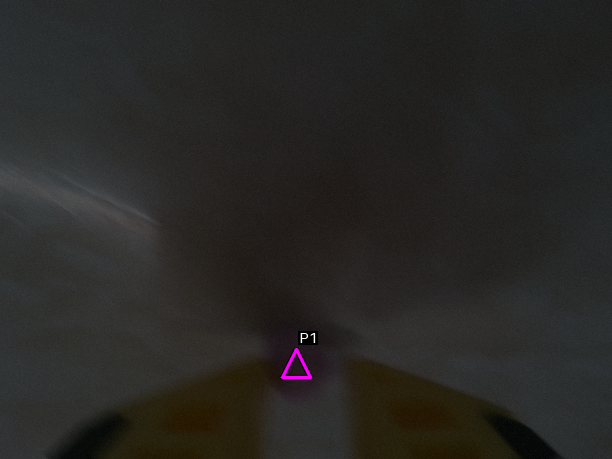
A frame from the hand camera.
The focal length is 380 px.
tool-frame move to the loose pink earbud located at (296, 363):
Left by 0.3 centimetres, up by 0.2 centimetres, forward by 0.2 centimetres.
